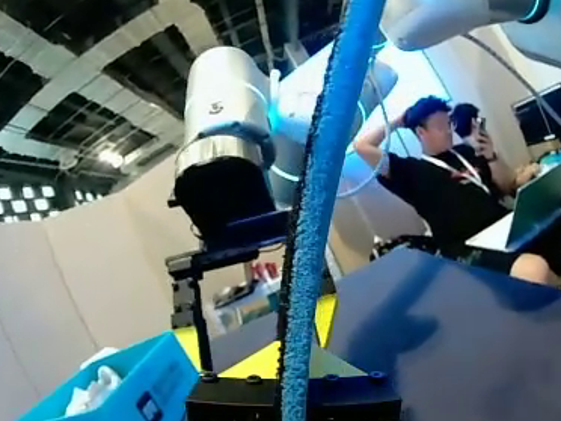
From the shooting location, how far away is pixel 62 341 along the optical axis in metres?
1.766

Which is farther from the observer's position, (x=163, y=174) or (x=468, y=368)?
(x=163, y=174)

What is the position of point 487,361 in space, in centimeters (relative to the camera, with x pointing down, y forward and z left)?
(17.6, 28.6, -24.2)

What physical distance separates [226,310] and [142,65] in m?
5.040

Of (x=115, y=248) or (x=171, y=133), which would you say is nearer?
(x=115, y=248)

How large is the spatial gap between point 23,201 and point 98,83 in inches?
112.55

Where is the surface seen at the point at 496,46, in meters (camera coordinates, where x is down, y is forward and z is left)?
(-1.452, 2.020, -1.845)

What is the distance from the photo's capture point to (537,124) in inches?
69.15

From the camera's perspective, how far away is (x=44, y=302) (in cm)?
176.7

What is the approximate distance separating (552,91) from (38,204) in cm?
782.7

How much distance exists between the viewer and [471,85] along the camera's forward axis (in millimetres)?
2034

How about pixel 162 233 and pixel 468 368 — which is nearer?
pixel 468 368

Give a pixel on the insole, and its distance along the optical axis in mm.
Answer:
(326, 184), 61 mm

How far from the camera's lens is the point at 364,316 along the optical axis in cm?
62.0

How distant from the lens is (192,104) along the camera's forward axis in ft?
1.074

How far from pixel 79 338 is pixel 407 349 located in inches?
95.52

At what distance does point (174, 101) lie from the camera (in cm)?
595.3

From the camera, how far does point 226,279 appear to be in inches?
96.70
